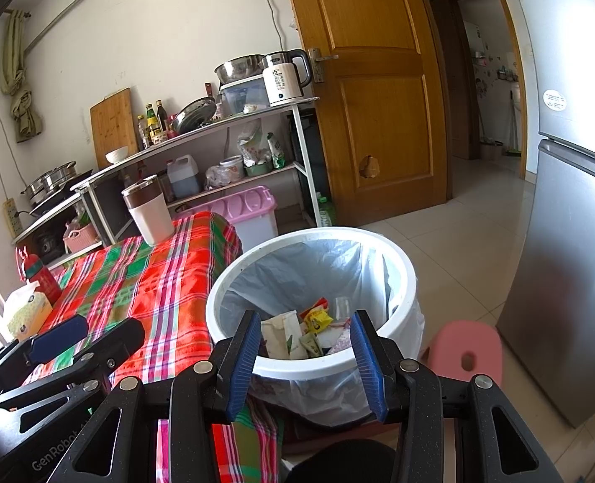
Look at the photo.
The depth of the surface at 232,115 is 116.1 cm.
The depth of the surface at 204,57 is 112.1 cm.
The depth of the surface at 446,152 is 129.7 cm.
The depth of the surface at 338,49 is 96.2 cm.
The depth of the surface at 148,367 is 21.4 cm.
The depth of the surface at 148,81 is 109.2 cm.
